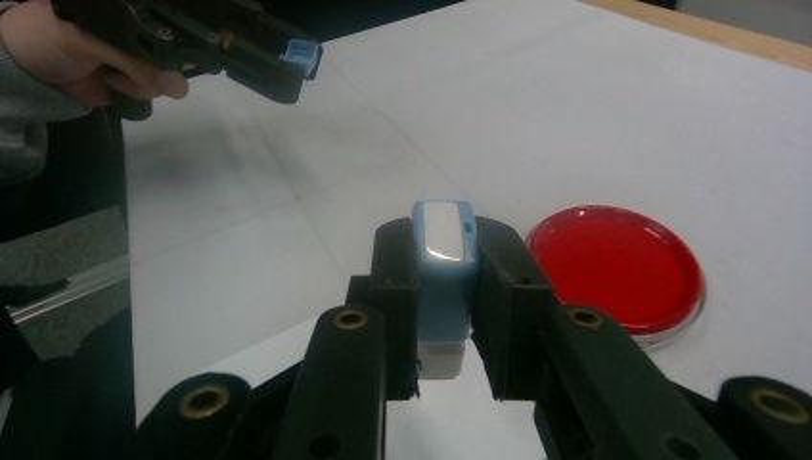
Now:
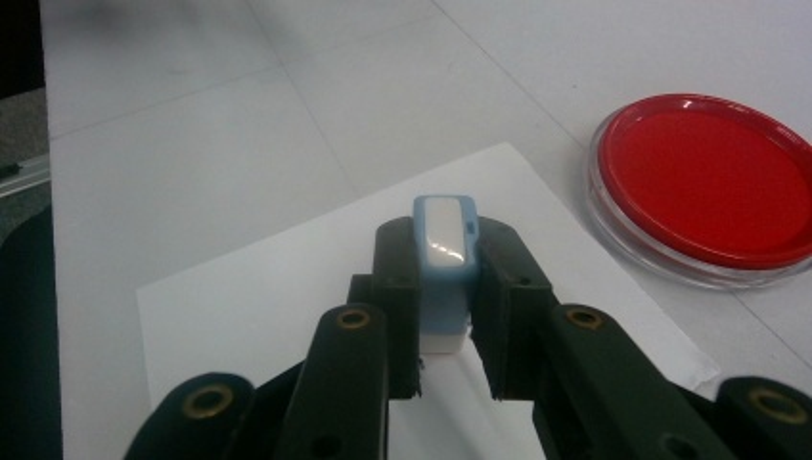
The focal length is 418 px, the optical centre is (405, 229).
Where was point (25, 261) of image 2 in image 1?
[96, 361]
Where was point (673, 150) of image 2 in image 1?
[584, 247]
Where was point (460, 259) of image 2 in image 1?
moved
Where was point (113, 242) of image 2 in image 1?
[176, 339]
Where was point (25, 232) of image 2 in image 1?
[95, 338]
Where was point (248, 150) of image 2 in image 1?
[273, 264]
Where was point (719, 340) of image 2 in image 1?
hidden
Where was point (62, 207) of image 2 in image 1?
[139, 315]
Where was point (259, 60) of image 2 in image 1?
[282, 196]
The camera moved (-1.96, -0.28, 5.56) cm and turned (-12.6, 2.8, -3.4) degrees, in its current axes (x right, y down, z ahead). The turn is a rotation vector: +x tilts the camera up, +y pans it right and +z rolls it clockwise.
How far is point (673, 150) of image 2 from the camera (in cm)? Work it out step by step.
Same point in image 1: (584, 247)
Lens distortion: small
Without the rotation = (584, 247) rotated by (12.6, -2.8, 3.4) degrees = (564, 165)
Disparity in x = 564 - 673 = -109 px
Pixels from centre = 564 - 405 = 159 px
Depth = (focal length × move right - pixels from centre × move ahead) / disparity = (418 × (-1.96) - 159 × 5.56) / (-109) = (-819.28 - 884.04) / (-109) = -1703.32 / (-109) = 15.6 cm
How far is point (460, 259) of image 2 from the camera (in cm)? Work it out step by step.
Same point in image 1: it moved, so can't triangulate
Depth ≈ 8.7 cm
